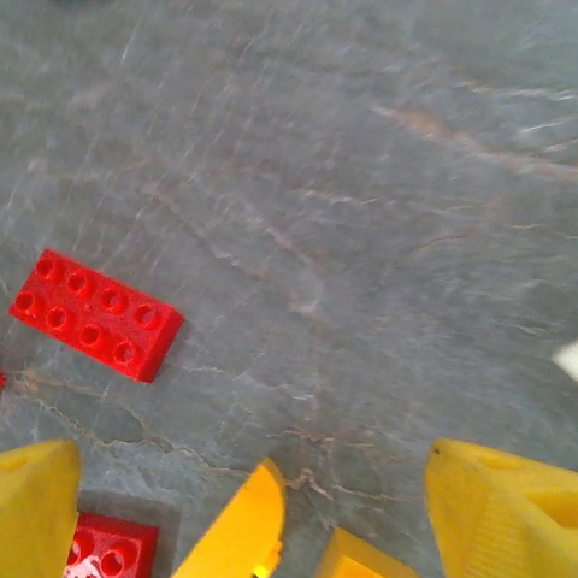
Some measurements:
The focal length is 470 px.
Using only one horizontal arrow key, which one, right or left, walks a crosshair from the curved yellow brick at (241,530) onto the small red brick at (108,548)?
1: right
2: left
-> 2
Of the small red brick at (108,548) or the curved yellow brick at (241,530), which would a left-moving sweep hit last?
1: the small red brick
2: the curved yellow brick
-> 1
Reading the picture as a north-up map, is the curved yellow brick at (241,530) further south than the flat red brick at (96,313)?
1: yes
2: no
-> 1
